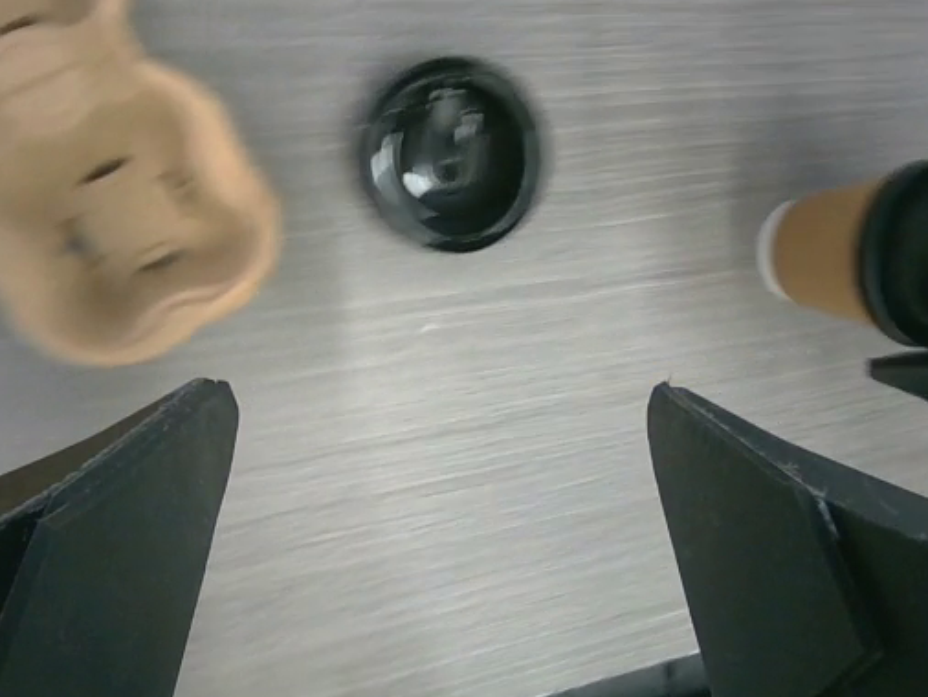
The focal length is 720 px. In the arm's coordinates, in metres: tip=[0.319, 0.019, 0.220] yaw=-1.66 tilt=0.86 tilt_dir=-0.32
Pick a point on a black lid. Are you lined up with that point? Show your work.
Black lid: pixel (448, 145)
Spot straight below the gripper: (331, 327)
Error right in the picture ≈ 0.054 m
Error up in the picture ≈ 0.087 m
Picture right, in the arm's axes = (cos(yaw), sin(yaw)) = (cos(-1.66), sin(-1.66)) = (-0.089, -0.996)
Picture up, in the arm's axes = (-sin(yaw), cos(yaw)) = (0.996, -0.089)
Move = error right * picture right + error up * picture up = 0.054 * (-0.089, -0.996) + 0.087 * (0.996, -0.089) = (0.082, -0.062) m
Target = tip + move = (0.319, 0.019) + (0.082, -0.062) = (0.401, -0.043) m
Distance to move = sqrt(0.082^2 + (-0.062)^2) = 0.103 m
Lined up (within 0.02 m)? 0.103 >= 0.02, so no
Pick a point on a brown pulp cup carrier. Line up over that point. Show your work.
Brown pulp cup carrier: pixel (110, 206)
Spot straight below the gripper: (331, 327)
Error right in the picture ≈ -0.095 m
Error up in the picture ≈ 0.054 m
Picture right, in the arm's axes = (cos(yaw), sin(yaw)) = (cos(-1.66), sin(-1.66)) = (-0.089, -0.996)
Picture up, in the arm's axes = (-sin(yaw), cos(yaw)) = (0.996, -0.089)
Move = error right * picture right + error up * picture up = -0.095 * (-0.089, -0.996) + 0.054 * (0.996, -0.089) = (0.062, 0.090) m
Target = tip + move = (0.319, 0.019) + (0.062, 0.090) = (0.381, 0.109) m
Distance to move = sqrt(0.062^2 + 0.090^2) = 0.109 m
Lined up to begin with (within 0.02 m)? 0.109 >= 0.02, so no
